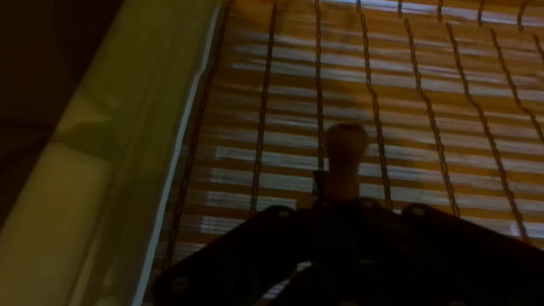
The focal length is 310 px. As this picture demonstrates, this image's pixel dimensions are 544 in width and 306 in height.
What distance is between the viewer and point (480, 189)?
0.246 meters

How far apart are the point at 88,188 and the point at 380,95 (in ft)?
0.813

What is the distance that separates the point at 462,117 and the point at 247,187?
20.9 centimetres

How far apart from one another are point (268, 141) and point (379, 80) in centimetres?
13.4

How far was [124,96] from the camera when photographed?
8.14 inches

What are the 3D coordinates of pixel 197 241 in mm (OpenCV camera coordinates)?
(-50, 57, 205)

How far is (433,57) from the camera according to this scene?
33.3cm

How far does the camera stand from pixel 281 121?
10.46 inches

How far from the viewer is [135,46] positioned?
0.745 feet

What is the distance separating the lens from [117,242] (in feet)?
0.572

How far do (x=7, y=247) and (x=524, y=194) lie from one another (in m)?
0.339

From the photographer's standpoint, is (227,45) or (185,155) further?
(227,45)

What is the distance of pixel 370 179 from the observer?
0.793 ft

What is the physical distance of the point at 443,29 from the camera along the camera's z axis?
360 mm

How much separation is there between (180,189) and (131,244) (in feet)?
0.171

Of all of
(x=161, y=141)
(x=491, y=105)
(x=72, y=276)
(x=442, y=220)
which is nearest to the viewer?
(x=442, y=220)

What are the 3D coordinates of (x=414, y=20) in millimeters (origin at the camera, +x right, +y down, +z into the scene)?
(165, -157, 366)

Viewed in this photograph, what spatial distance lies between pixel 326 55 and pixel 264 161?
14.5cm

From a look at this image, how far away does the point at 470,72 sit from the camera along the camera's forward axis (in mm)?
324

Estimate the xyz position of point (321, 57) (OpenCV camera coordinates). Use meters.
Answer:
(0.048, -0.099, 0.317)

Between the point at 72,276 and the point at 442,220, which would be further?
the point at 72,276

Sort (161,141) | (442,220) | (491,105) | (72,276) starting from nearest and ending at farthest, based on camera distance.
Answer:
1. (442,220)
2. (72,276)
3. (161,141)
4. (491,105)

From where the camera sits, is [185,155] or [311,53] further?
[311,53]
